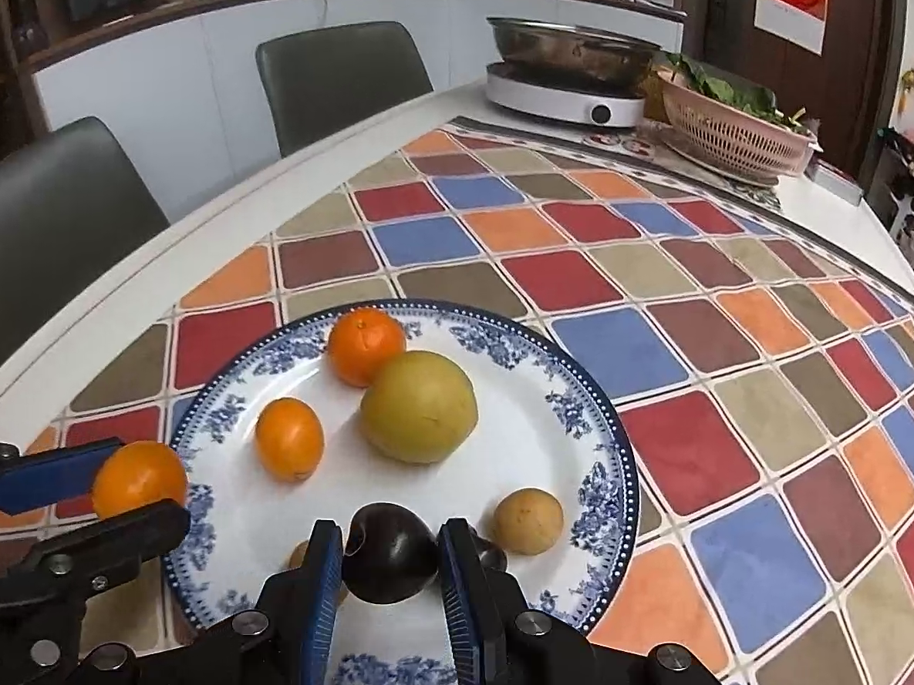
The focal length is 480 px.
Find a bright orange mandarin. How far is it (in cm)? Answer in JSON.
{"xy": [286, 434], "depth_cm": 19.8}
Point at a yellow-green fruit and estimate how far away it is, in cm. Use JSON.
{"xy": [419, 409], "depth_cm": 18.9}
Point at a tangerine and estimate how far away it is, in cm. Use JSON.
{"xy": [367, 337], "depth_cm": 22.7}
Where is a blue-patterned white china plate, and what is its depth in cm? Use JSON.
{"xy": [547, 430], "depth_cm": 21.8}
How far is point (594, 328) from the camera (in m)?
0.27
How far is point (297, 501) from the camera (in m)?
0.21
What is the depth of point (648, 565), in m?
0.17
